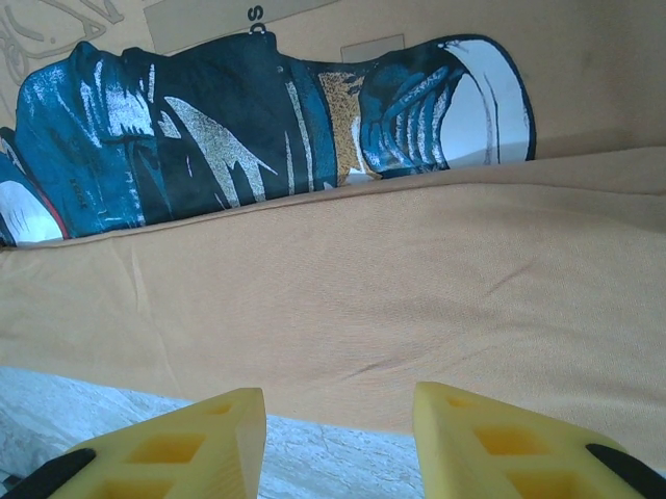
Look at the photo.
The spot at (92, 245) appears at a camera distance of 0.225m.
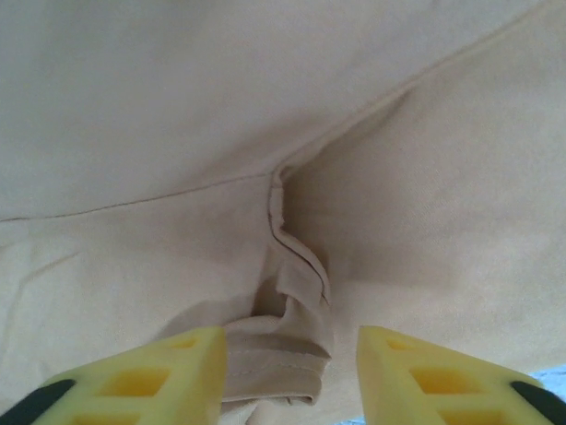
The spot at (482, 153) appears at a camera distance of 0.092m.
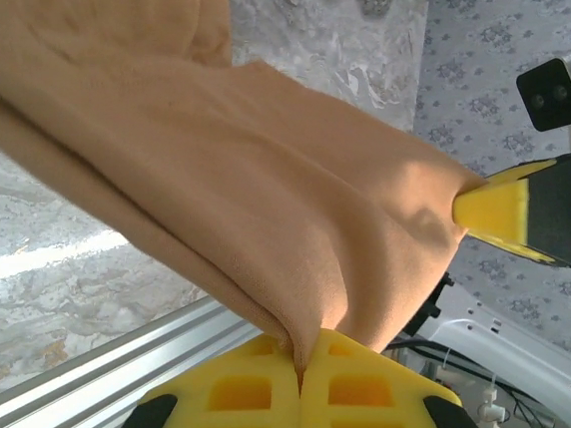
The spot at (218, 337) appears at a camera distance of 0.394m.
